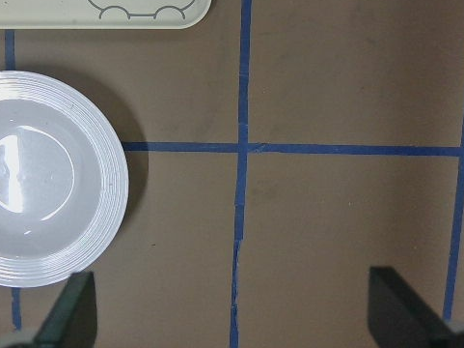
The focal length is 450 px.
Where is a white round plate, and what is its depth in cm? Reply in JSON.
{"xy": [16, 167], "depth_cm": 47.3}
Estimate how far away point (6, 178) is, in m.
0.474
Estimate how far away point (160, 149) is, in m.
0.479
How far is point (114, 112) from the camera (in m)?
0.474
